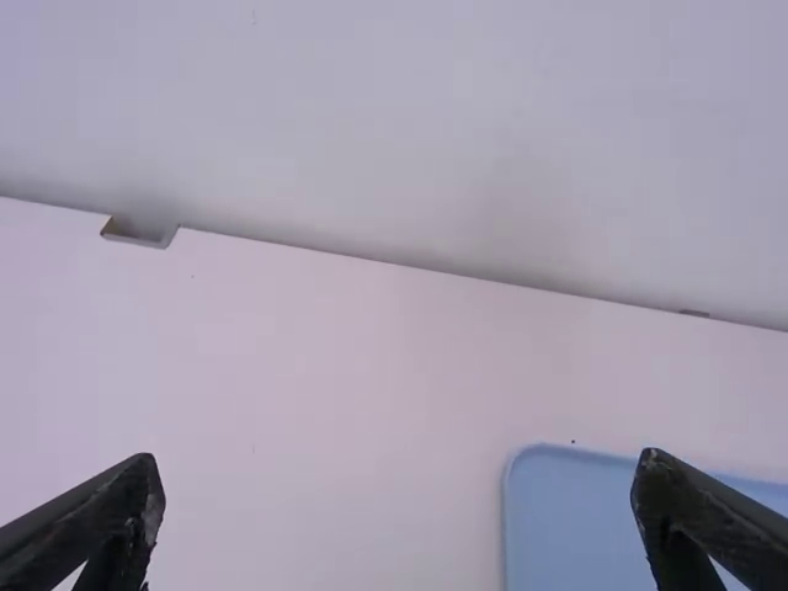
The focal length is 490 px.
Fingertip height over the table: 25.2 cm
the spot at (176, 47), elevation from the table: 16.7 cm
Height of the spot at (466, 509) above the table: 0.0 cm
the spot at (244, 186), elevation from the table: 4.7 cm
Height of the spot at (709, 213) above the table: 11.4 cm
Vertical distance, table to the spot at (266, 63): 16.8 cm
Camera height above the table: 34.7 cm
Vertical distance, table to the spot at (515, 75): 19.6 cm
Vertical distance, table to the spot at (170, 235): 0.0 cm
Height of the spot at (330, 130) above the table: 12.2 cm
